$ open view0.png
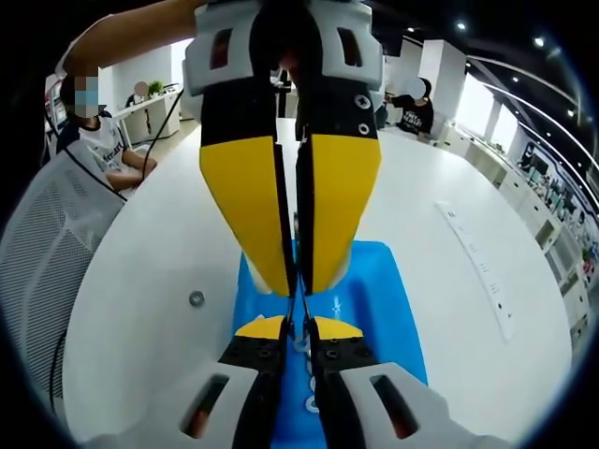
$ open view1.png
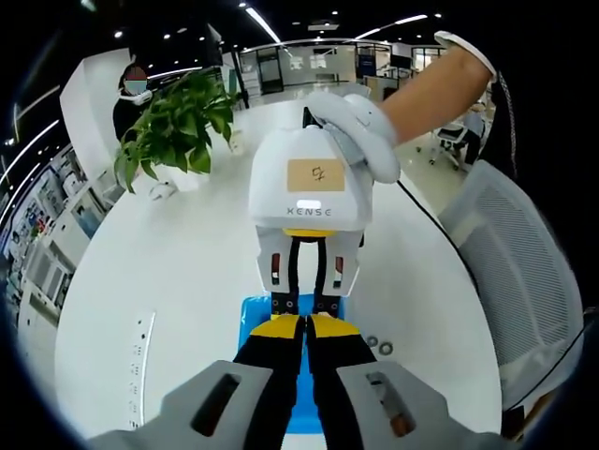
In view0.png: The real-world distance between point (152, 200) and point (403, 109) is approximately two thousand one hundred sixty-three millimetres.
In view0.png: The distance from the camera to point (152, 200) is two hundred fifty-one millimetres.
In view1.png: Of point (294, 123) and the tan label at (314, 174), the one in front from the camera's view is the tan label at (314, 174).
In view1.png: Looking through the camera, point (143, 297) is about two hundred eighty-eight millimetres away.
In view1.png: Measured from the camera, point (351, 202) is eighty-six millimetres away.
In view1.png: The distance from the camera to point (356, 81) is four thousand three hundred twenty-two millimetres.
